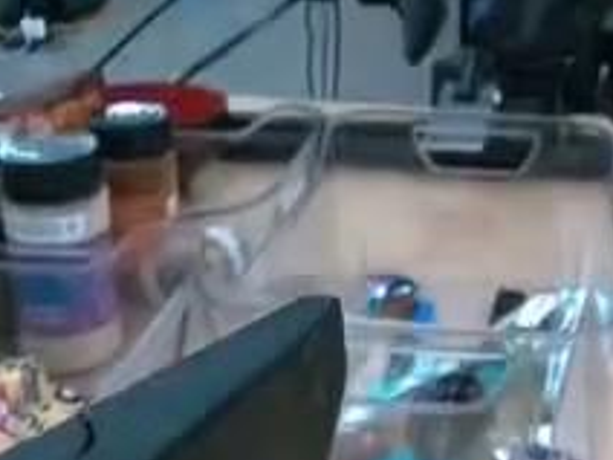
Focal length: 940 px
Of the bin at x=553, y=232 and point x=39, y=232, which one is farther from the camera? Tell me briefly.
I think the bin at x=553, y=232.

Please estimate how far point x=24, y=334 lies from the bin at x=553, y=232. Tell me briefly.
~34cm

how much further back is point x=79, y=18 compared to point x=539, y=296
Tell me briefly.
It's 431cm deeper.

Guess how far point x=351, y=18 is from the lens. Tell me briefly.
I'd say 133cm.

